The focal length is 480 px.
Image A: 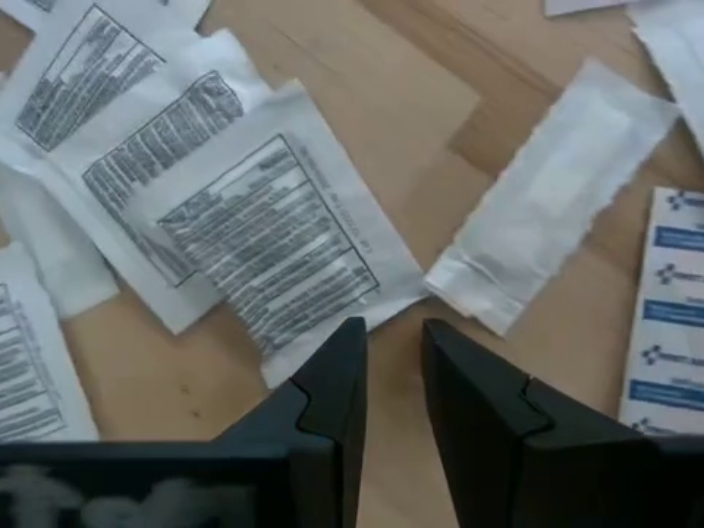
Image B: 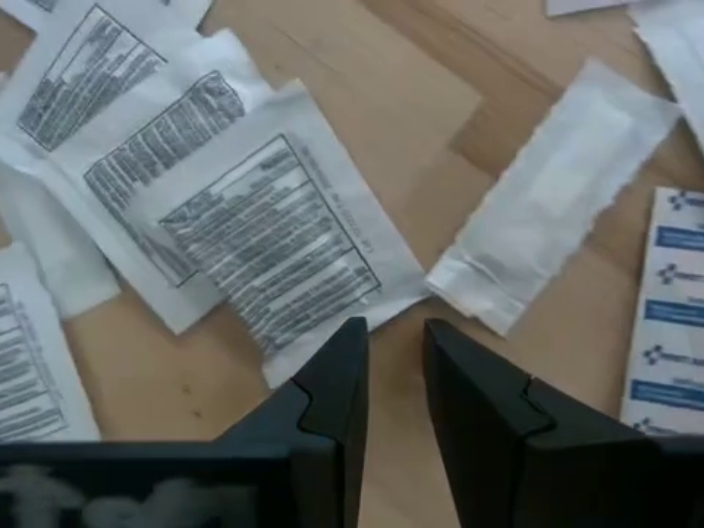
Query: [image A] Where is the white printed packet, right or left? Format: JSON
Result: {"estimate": "right"}
